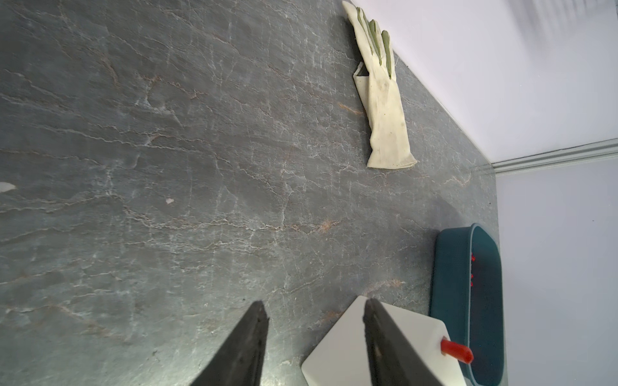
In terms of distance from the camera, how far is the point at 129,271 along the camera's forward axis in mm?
161

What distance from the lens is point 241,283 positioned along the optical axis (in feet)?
0.68

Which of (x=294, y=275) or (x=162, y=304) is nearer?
(x=162, y=304)

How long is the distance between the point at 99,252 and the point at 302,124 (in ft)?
0.72

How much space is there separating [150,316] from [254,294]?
83 mm

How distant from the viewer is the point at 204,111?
0.21m

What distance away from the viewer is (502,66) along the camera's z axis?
0.46 meters

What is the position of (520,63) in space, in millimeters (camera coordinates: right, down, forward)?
(434, -248, 451)

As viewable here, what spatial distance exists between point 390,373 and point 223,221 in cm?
17.6

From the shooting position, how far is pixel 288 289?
9.21 inches

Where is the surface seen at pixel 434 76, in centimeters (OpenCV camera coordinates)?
(28.0, -24.5, 49.7)

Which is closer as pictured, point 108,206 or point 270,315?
point 108,206

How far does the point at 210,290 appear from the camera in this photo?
7.50 inches

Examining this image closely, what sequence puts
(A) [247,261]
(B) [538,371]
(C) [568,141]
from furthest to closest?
(C) [568,141]
(B) [538,371]
(A) [247,261]

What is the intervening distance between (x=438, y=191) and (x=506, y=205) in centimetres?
42.9

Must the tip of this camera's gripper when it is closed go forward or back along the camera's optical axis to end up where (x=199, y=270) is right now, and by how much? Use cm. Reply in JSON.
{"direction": "forward", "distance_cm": 9.2}

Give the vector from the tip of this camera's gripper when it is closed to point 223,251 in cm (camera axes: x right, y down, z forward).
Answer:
(-8.2, 0.2, 10.6)

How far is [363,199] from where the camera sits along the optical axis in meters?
0.32

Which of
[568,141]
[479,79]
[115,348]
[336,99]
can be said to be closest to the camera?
[115,348]

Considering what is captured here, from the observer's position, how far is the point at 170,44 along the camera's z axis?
0.648ft

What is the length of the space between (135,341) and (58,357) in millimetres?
38

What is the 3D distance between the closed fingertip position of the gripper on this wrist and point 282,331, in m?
0.16

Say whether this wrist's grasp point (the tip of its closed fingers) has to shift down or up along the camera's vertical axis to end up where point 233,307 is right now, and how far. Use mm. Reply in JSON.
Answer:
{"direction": "down", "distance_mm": 50}

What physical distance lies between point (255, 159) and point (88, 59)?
142 millimetres

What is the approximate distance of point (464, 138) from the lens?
602mm

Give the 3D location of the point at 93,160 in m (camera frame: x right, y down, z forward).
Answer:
(-0.159, -0.020, 0.158)

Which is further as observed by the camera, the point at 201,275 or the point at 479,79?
the point at 479,79
